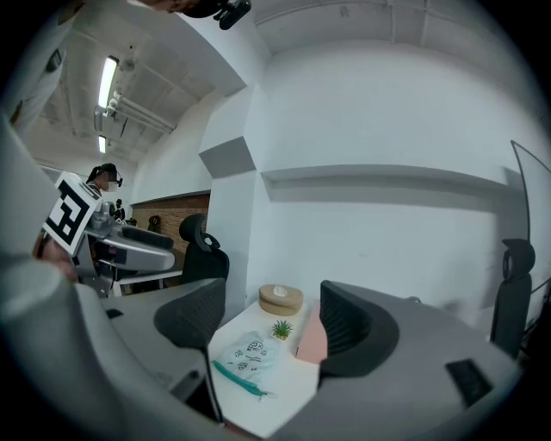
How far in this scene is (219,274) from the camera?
520 millimetres

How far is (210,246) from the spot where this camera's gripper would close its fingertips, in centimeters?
57.2

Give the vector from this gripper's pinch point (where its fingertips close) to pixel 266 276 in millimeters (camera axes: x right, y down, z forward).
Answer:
(-50, 334, 706)

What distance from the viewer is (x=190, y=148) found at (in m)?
1.254

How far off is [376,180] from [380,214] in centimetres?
19.6

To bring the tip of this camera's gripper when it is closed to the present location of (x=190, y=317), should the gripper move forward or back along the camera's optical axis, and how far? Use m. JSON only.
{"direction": "back", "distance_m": 0.055}

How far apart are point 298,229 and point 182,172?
1.390m

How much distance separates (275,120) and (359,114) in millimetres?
508

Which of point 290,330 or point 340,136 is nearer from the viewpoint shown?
point 290,330

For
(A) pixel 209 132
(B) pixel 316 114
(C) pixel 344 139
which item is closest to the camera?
(C) pixel 344 139

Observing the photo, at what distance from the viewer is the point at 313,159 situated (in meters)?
0.609

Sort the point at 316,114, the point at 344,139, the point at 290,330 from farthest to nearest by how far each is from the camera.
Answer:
the point at 316,114
the point at 344,139
the point at 290,330

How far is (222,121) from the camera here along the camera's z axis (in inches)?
27.64

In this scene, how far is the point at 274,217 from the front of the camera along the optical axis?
0.840 m

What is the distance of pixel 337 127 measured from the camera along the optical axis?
0.572 meters

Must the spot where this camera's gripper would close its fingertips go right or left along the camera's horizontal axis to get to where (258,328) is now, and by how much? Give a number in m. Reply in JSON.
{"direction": "left", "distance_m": 0.056}

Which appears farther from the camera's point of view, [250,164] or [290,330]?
[250,164]

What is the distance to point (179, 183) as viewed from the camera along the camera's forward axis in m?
1.244

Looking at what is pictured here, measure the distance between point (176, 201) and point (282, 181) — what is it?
59.20 inches

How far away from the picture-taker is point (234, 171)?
2.570 feet

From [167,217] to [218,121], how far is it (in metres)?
1.578

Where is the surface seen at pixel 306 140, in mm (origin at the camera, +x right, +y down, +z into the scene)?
(167, -415, 637)

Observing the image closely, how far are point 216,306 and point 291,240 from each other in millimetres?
719

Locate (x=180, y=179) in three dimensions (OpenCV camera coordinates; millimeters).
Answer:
(-1066, -426, 1247)

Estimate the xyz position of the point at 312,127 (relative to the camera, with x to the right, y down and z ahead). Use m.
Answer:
(0.211, -0.506, 0.629)

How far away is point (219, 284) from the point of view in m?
0.083

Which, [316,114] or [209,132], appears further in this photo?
[209,132]
